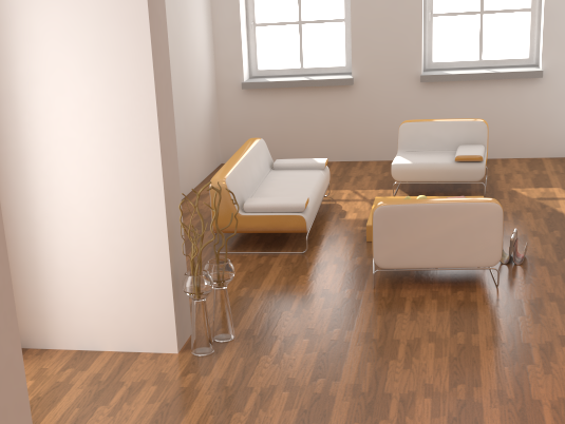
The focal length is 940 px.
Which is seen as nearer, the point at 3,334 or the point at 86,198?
the point at 3,334

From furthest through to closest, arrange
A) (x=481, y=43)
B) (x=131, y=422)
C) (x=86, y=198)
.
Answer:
(x=481, y=43), (x=86, y=198), (x=131, y=422)

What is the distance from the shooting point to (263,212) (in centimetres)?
799

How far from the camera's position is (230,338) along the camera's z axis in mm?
6164

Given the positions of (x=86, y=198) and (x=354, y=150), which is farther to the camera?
(x=354, y=150)

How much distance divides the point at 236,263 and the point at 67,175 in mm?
2323

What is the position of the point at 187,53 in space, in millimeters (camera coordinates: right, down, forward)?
(-1043, -1728, 10344)

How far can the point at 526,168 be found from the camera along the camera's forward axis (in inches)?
421

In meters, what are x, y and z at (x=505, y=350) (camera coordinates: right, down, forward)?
(1.37, 0.86, 5.84)

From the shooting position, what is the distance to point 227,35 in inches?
450

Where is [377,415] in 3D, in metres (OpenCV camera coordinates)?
(0.52, 1.10, 5.06)

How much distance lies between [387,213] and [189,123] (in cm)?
410

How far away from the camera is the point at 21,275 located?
604 centimetres

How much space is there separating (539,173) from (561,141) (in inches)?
34.7

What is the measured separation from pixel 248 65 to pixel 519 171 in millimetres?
3527

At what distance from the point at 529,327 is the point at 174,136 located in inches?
103

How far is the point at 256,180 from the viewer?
8.87m

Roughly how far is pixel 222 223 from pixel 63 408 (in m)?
3.02

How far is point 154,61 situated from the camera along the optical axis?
219 inches

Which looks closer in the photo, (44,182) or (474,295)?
(44,182)

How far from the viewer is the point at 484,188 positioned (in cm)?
947

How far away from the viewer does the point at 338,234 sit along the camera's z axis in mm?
8499

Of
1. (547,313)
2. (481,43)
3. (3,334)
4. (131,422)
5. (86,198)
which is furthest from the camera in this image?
(481,43)
